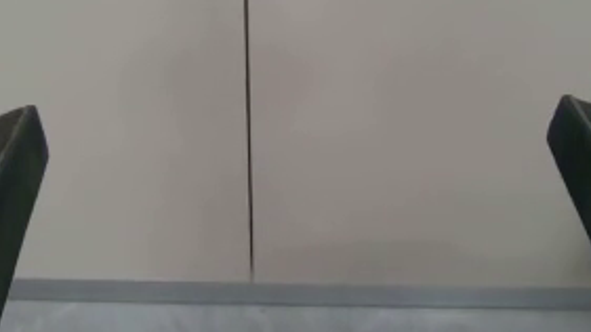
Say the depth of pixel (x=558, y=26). About 560 mm from the camera.
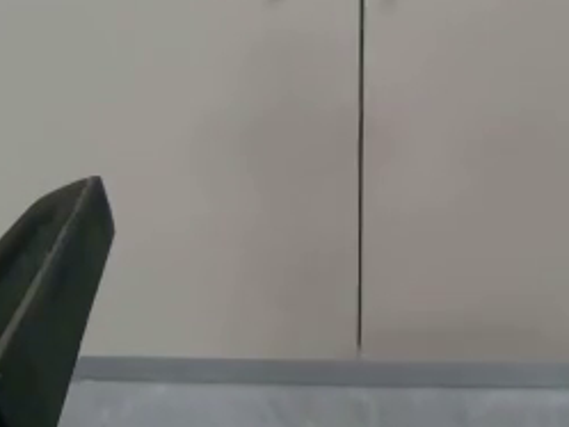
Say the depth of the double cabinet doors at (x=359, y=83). About 564 mm from the camera.
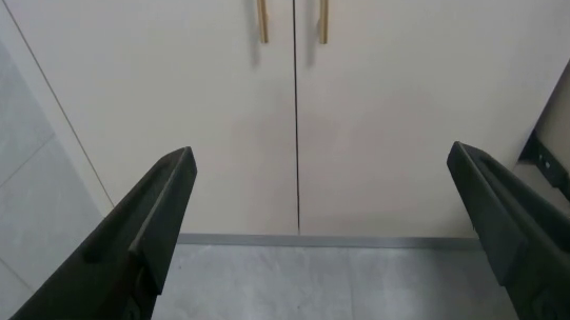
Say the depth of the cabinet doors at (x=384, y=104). About 545 mm from the camera.
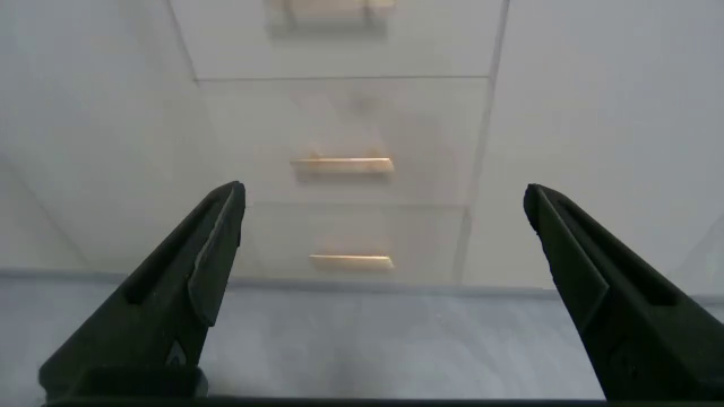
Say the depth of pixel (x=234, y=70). About 480 mm from the camera.
